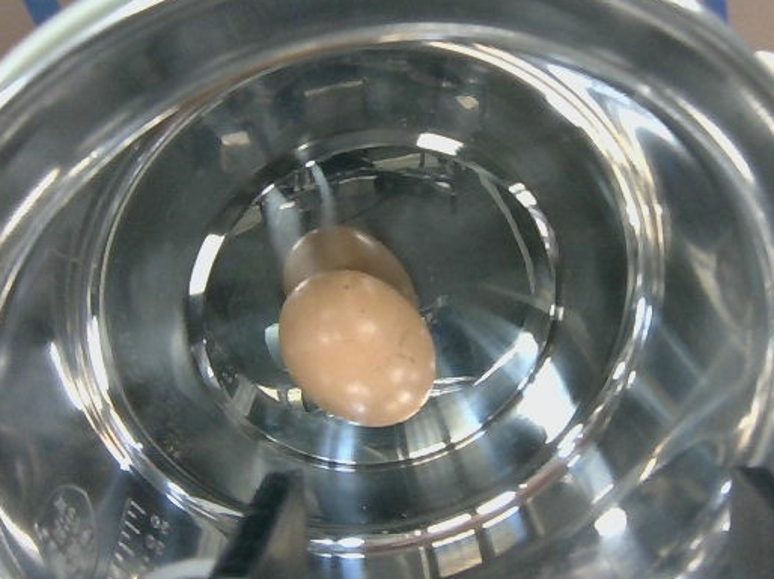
* **the egg @ (356, 342) depth value:** 218 mm
* **finger alignment to the egg @ (356, 342):** left: 45 mm, up: 18 mm
